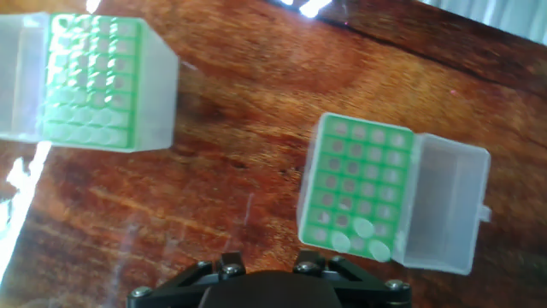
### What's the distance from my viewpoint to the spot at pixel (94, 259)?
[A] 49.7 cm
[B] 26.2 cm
[A] 49.7 cm

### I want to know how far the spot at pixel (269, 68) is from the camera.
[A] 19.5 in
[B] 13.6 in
[A] 19.5 in

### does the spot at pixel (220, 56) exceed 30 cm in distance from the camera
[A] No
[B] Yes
[B] Yes

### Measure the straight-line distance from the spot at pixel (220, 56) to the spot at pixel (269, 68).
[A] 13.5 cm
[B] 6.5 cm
[B] 6.5 cm

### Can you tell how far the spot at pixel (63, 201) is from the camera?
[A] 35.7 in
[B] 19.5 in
[B] 19.5 in

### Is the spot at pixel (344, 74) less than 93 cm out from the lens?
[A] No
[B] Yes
[B] Yes

